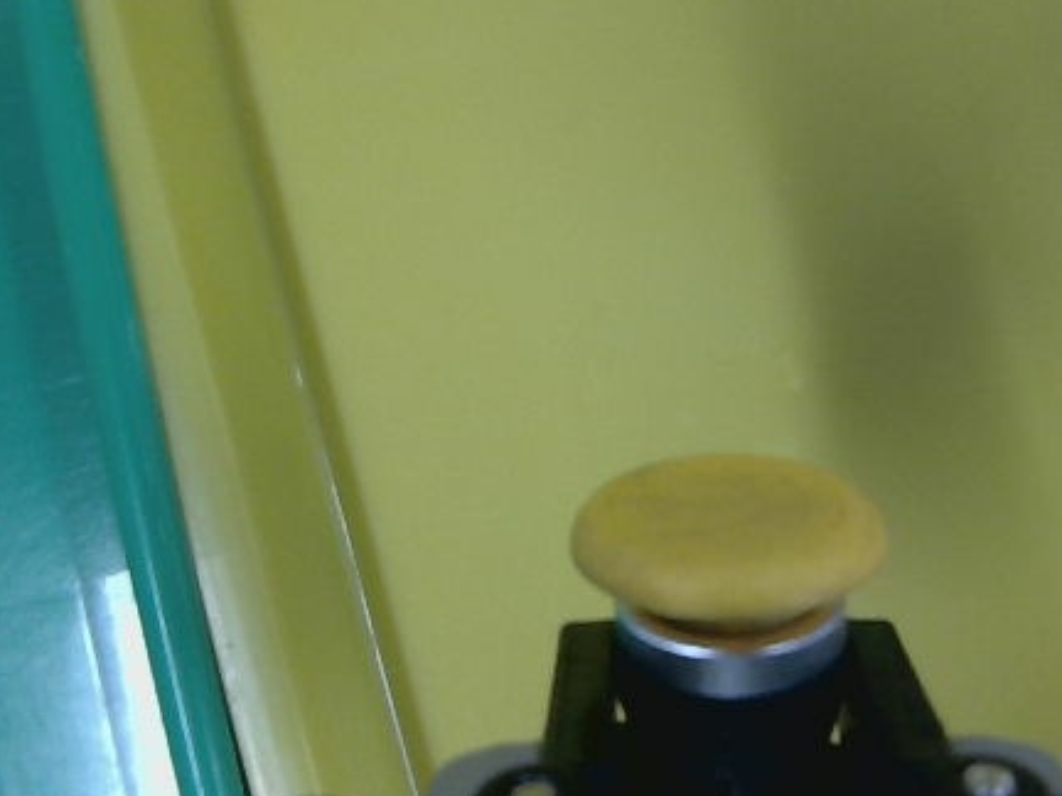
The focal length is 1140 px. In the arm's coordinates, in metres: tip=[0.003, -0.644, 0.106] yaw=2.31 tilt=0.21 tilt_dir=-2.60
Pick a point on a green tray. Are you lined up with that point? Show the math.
Green tray: at (28, 622)
Spot straight below the gripper: (678, 574)
Offset right in the picture ≈ -0.148 m
Offset up in the picture ≈ -0.008 m
Picture right, in the arm's axes = (cos(yaw), sin(yaw)) = (cos(2.31), sin(2.31)) = (-0.674, 0.739)
Picture up, in the arm's axes = (-sin(yaw), cos(yaw)) = (-0.739, -0.674)
Move = offset right × picture right + offset up × picture up = -0.148 × (-0.674, 0.739) + (-0.008) × (-0.739, -0.674) = (0.106, -0.104) m
Goal = tip + move = (0.003, -0.644) + (0.106, -0.104) = (0.109, -0.748) m
Length of the move = √(0.106² + (-0.104)²) = 0.148 m
Lined up (within 0.02 m)? 0.148 ≥ 0.02, so no
